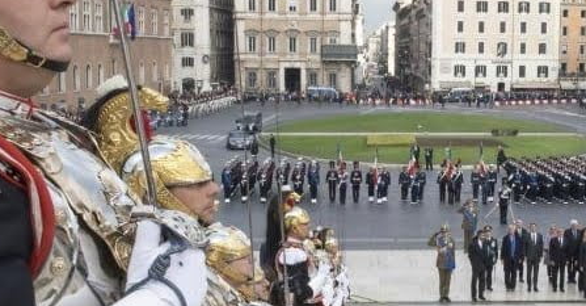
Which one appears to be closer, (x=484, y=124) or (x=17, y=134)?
(x=17, y=134)

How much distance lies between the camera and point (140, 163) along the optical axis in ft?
10.6

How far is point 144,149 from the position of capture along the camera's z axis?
2125mm

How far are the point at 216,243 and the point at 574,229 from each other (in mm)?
13566

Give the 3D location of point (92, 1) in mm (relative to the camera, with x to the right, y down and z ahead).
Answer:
(-11563, -8707, 46534)

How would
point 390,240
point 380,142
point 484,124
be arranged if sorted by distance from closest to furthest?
point 390,240 < point 380,142 < point 484,124

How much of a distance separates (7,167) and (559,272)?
52.9 feet

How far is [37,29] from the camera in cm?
198

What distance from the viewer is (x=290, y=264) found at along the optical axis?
21.6 feet

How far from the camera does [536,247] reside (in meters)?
15.6

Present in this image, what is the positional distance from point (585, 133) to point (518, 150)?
439 inches

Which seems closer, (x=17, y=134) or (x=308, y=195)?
(x=17, y=134)

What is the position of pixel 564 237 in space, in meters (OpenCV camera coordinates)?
(5.43, 1.68, 15.87)

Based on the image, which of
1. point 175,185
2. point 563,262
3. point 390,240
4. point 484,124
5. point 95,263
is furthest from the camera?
point 484,124

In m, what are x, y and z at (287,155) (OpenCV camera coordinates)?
(-0.23, 0.12, 36.02)

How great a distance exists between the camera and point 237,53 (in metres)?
2.61

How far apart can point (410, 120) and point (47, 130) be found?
2052 inches

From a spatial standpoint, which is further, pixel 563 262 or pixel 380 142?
pixel 380 142

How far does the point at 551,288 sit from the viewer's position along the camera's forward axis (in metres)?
16.0

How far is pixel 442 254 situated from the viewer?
14.8m

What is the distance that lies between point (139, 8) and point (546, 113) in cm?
3212

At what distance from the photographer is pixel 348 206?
84.8ft

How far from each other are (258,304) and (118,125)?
0.93 meters
